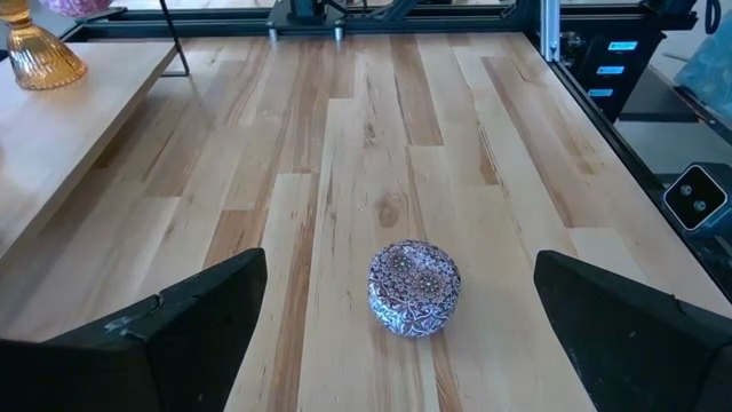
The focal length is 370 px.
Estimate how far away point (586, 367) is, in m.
0.087
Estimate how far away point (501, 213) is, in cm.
34.1
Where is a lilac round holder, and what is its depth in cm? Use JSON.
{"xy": [414, 285], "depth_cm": 24.2}
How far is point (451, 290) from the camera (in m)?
0.240
